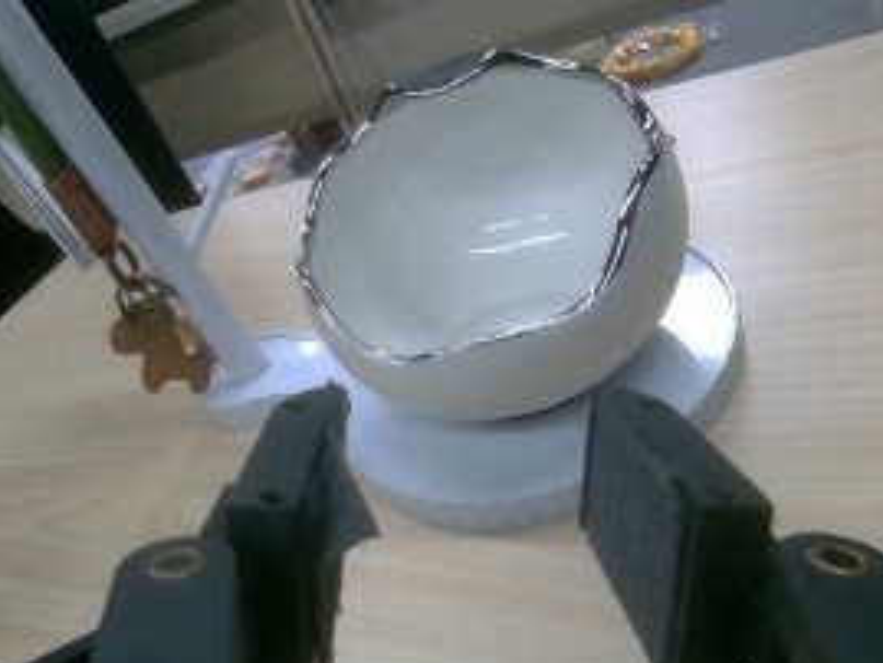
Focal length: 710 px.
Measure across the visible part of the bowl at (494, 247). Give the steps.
Actual size ~ 12.0 cm
Opposite edges: (438, 74), (553, 406)
Apparent size = sqrt((553 - 438)**2 + (406 - 74)**2) = 351 px
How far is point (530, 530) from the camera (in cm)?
24.0
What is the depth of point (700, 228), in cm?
32.5
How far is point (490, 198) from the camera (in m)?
0.283
